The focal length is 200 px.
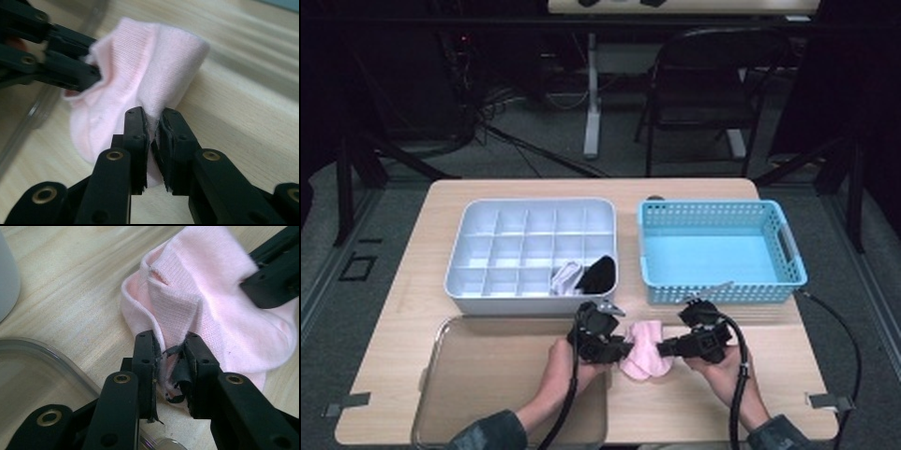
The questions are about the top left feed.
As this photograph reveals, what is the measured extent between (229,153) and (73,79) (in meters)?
0.104

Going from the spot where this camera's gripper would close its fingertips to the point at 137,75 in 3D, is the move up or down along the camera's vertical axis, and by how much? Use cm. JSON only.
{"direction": "up", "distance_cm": 2.6}

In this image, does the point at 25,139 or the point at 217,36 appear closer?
the point at 217,36

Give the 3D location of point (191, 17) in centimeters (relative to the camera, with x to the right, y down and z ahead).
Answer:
(2.9, -6.5, 14.3)

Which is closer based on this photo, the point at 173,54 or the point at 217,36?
the point at 173,54

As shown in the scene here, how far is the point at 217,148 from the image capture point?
12.2cm

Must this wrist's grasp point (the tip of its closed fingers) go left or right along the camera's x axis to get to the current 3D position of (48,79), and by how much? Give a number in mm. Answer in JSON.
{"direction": "left", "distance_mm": 61}

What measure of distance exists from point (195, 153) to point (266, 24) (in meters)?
0.103

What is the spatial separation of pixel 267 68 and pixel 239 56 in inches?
0.67

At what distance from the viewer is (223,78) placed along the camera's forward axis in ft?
0.423

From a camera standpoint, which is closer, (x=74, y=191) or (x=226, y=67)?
(x=74, y=191)

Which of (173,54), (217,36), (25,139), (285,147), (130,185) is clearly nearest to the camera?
(130,185)

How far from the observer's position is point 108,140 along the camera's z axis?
0.113m

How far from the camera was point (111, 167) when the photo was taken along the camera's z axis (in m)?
0.062

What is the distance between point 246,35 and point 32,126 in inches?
6.91

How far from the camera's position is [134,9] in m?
0.159

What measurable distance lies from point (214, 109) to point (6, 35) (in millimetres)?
138

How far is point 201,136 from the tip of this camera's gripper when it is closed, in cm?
3.5

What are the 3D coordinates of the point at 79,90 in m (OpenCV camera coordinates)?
(-0.043, -0.014, 0.123)

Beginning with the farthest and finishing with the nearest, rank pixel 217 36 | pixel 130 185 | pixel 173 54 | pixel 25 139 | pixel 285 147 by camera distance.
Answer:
pixel 25 139
pixel 217 36
pixel 285 147
pixel 173 54
pixel 130 185

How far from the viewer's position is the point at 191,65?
9.0 cm

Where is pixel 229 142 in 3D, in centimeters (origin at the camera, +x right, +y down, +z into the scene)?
(4.6, 1.8, 12.1)

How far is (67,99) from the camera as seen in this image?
14.0 centimetres

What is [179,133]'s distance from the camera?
7.6 centimetres

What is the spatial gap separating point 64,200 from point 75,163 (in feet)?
0.339

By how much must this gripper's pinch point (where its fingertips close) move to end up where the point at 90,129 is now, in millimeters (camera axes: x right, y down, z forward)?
(-37, 4, 12)

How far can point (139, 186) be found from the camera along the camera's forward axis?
76 millimetres
